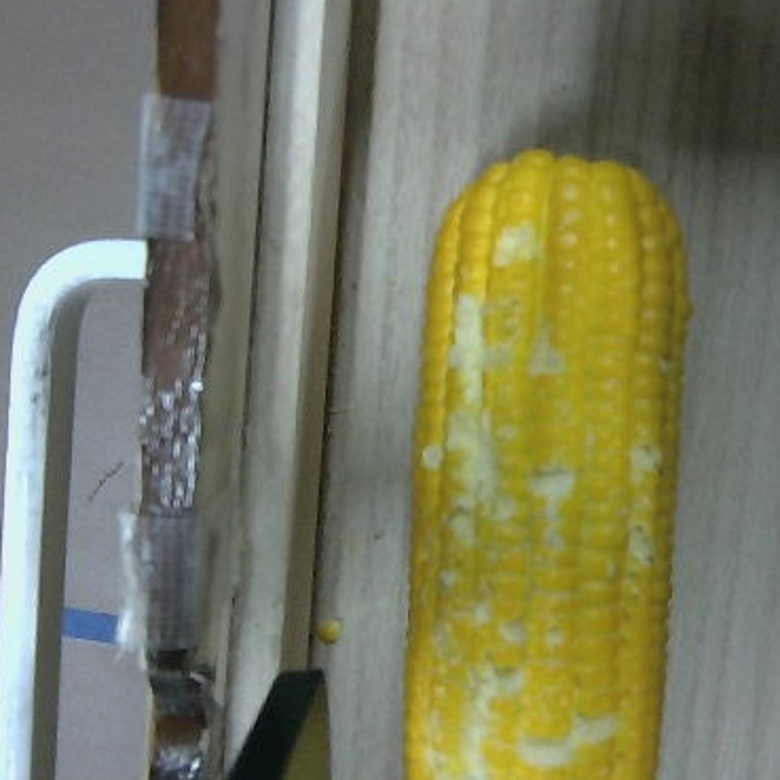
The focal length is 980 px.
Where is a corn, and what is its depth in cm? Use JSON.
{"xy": [556, 286], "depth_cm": 17.3}
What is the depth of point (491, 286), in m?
0.175
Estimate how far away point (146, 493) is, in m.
0.148
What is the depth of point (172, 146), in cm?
14.3
